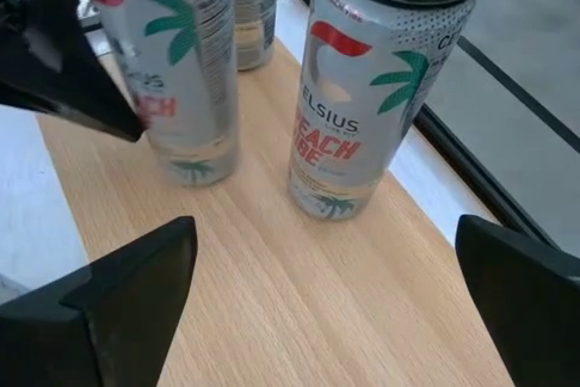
1. Looking down the gripper's axis, how far ahead of the tips is the plank at (304, 306)? A rough figure will do.
9 centimetres
2. Does the extended centerline of the gripper come within 5 centimetres of the plank at (304, 306)?
No
